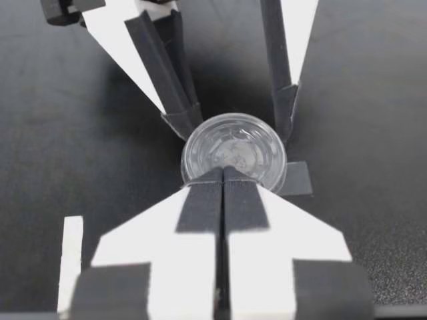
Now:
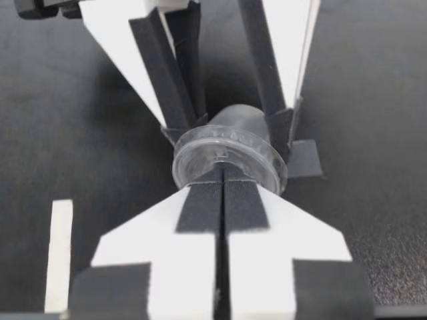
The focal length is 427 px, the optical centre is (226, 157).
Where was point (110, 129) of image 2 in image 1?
[117, 151]
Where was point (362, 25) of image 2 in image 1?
[351, 54]
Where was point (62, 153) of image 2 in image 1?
[73, 172]
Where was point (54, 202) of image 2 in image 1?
[66, 218]
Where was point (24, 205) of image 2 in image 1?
[38, 221]
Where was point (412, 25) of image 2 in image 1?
[397, 53]
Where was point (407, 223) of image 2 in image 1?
[391, 238]
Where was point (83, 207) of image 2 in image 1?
[92, 222]
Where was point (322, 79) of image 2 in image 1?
[313, 104]
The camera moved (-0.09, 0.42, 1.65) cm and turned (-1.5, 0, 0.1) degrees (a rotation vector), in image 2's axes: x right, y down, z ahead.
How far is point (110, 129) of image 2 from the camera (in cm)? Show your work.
In image 1: (117, 151)
Lens distortion: small
Without the rotation = (117, 151) rotated by (1.5, 0, -0.1) degrees = (117, 140)
Disparity in y = 140 − 129 = 11 px
Pixels from centre = 140 − 157 = -17 px
Depth = (focal length × move down − pixels from centre × move ahead) / disparity = (427 × 0.42 − (-17) × 1.65) / 11 = (179.34 − (-28.05)) / 11 = 207.39 / 11 = 18.9 cm
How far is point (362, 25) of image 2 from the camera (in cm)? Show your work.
In image 1: (351, 54)
Lens distortion: small
Without the rotation = (351, 54) rotated by (1.5, 0, -0.1) degrees = (352, 42)
Disparity in y = 42 − 25 = 17 px
Pixels from centre = 42 − 157 = -115 px
Depth = (focal length × move down − pixels from centre × move ahead) / disparity = (427 × 0.42 − (-115) × 1.65) / 17 = (179.34 − (-189.75)) / 17 = 369.09 / 17 = 21.7 cm
